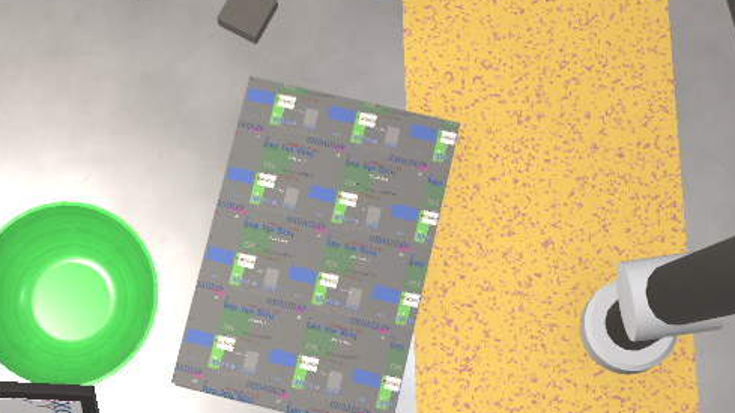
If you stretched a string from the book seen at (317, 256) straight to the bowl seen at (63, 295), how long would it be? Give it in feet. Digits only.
0.7
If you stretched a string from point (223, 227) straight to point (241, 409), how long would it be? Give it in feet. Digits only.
0.5
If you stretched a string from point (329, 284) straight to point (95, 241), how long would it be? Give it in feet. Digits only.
0.6
